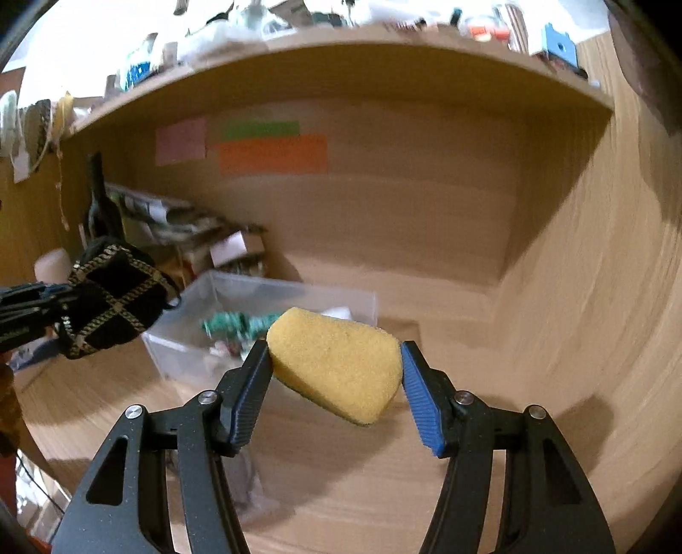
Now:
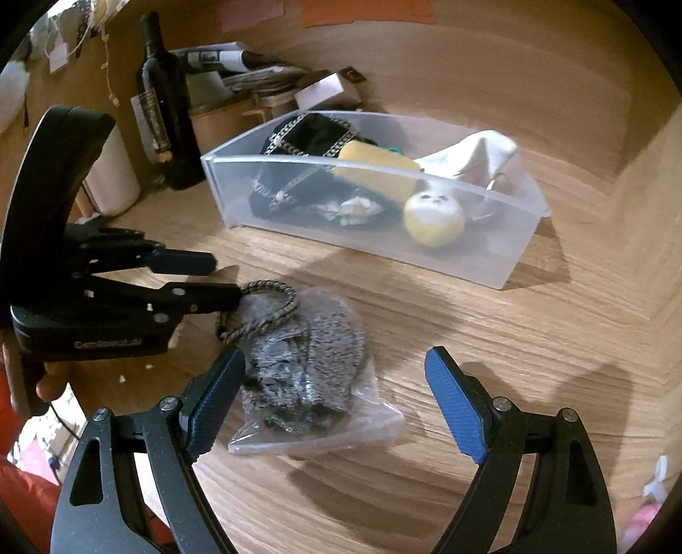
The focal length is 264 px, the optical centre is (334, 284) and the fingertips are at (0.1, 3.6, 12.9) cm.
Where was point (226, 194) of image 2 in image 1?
[159, 355]
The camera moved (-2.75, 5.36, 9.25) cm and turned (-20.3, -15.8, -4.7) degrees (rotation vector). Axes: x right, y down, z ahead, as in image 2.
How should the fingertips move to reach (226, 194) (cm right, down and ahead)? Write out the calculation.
In image 1: (159, 355)
Lens distortion: too large to triangulate
Depth by eye ~ 20.6 cm
Right of the camera ~ -9.4 cm
Down from the camera ~ -7.8 cm
From the fingertips = (right, down, depth) - fingertips = (-9.4, -7.8, 20.6) - (0.1, 3.6, 12.9) = (-9.5, -11.4, 7.7) cm
Would the fingertips close on that exact spot? no
